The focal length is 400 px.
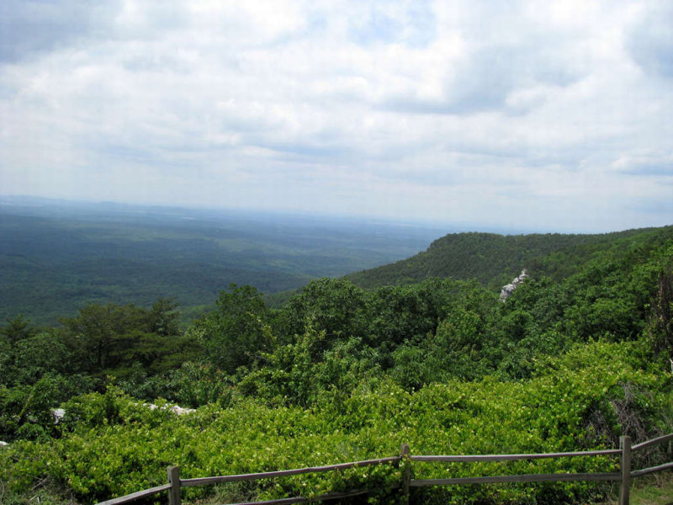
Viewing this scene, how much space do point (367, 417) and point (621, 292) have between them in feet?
39.2

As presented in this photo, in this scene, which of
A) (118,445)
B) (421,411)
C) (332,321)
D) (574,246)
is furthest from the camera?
(574,246)

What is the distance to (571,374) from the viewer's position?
768cm

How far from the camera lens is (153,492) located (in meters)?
4.52

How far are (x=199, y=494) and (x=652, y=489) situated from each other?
6.33m

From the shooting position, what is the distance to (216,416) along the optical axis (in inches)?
358

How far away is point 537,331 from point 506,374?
491 cm

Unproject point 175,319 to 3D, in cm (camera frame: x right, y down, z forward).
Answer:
(-1355, 563, 3372)

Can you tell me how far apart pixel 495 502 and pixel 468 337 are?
11.2 metres

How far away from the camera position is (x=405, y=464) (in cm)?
498

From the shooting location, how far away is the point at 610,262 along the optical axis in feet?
64.9

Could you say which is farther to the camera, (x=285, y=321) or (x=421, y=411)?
(x=285, y=321)

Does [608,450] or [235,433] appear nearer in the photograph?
[608,450]

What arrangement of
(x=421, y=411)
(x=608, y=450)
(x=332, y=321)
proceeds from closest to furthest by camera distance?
1. (x=608, y=450)
2. (x=421, y=411)
3. (x=332, y=321)

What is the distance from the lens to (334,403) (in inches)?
328

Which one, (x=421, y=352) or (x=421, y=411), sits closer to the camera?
(x=421, y=411)

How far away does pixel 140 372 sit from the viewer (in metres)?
18.8

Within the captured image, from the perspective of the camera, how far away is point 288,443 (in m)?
6.16

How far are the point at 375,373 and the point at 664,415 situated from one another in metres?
7.53

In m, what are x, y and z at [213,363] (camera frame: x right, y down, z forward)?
(-5.61, 5.03, 18.23)

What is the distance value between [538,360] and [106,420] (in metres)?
9.80

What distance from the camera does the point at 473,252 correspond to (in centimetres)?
6569

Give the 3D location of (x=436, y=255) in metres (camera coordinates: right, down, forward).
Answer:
(17.19, 0.51, 69.12)
